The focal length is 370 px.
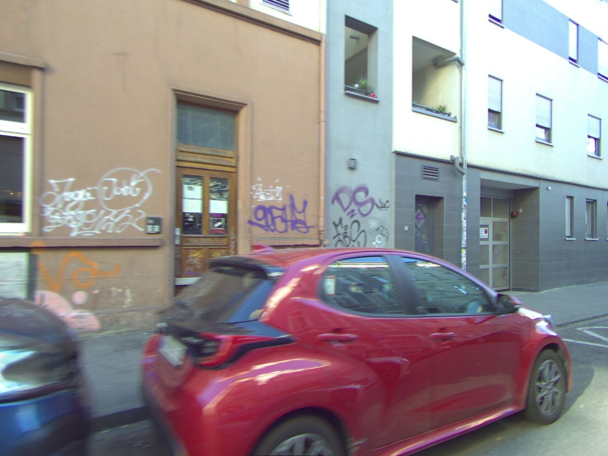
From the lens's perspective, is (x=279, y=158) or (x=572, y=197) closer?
(x=279, y=158)

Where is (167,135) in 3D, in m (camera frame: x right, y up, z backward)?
(-2.11, 1.36, -5.68)

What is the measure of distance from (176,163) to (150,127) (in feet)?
2.21

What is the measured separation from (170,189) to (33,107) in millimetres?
2006

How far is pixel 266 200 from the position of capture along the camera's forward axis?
21.8 ft

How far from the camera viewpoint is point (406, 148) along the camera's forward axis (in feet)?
28.2

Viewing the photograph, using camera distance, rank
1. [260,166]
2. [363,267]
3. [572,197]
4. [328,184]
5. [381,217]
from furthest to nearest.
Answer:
1. [572,197]
2. [381,217]
3. [328,184]
4. [260,166]
5. [363,267]

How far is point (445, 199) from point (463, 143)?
1.61 m

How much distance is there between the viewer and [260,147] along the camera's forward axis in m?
6.55

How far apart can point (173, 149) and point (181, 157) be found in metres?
0.17

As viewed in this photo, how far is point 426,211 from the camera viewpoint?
9.45 meters

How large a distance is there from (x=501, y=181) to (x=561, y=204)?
3315mm

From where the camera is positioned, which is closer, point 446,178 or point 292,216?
point 292,216

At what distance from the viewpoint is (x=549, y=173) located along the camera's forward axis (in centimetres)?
1233

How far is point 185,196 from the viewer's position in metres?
6.01

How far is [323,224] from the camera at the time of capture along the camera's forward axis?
292 inches

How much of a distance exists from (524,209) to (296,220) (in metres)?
8.70

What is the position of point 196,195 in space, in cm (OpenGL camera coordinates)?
(-179, 51, -614)

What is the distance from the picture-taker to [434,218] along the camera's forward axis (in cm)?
944

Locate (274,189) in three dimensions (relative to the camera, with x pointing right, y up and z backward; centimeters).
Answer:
(-55, 66, -671)

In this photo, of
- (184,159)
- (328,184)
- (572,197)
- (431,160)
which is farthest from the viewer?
(572,197)

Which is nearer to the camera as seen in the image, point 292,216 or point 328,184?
point 292,216

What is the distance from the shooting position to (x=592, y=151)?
14270 mm
